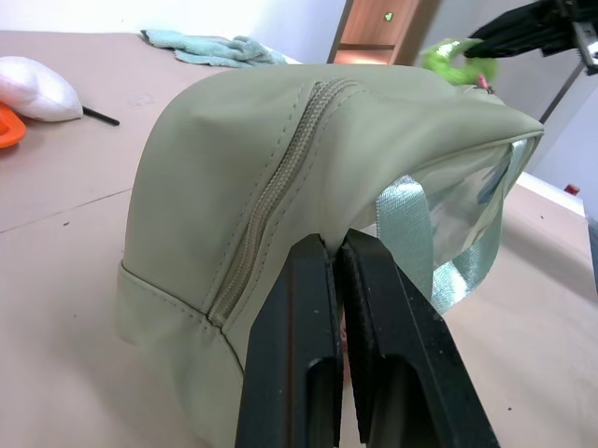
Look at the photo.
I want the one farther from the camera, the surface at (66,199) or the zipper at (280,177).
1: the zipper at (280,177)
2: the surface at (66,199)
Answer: 2
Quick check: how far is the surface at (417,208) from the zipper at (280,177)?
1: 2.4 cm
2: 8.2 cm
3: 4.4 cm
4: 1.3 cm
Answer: 3
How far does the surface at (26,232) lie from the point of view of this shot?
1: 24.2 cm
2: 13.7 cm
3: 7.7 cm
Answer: 1
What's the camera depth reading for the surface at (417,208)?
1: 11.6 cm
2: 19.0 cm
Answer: 1
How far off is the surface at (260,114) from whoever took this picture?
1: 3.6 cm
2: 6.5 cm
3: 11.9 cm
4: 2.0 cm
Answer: 3
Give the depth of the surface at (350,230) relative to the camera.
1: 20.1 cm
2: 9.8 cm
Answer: 2
